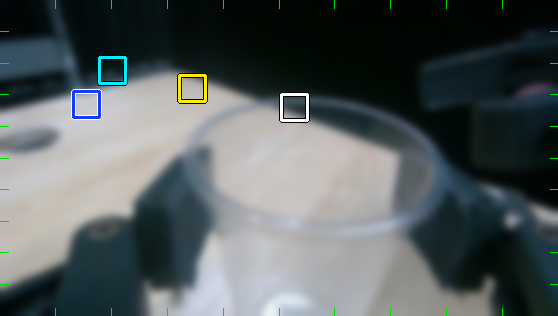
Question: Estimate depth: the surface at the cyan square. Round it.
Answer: 211 cm

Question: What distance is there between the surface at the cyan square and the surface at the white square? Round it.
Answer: 241 cm

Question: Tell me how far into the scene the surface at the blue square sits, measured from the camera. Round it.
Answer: 37 cm

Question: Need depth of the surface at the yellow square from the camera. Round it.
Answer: 45 cm

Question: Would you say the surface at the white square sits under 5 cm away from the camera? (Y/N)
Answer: N

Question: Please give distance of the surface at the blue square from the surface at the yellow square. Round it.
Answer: 14 cm

